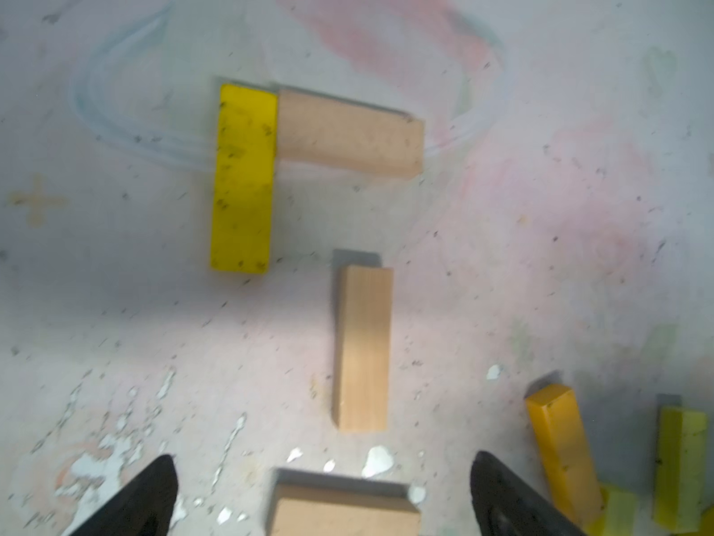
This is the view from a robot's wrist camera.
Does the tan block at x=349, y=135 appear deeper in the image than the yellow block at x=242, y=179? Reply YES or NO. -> YES.
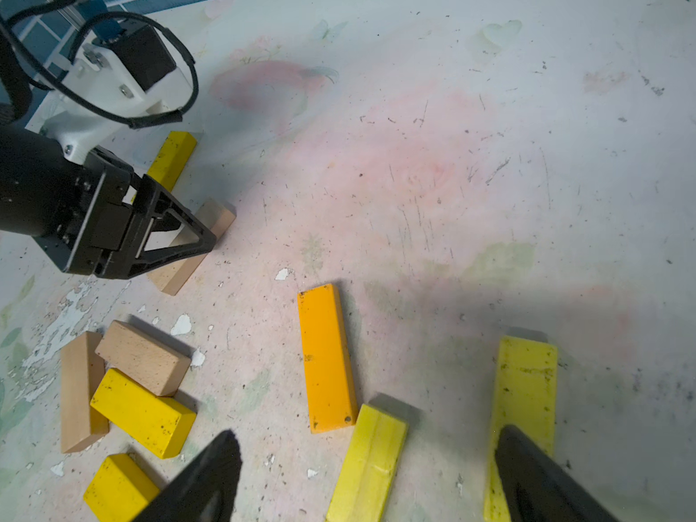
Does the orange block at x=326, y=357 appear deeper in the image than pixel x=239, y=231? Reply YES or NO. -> NO.
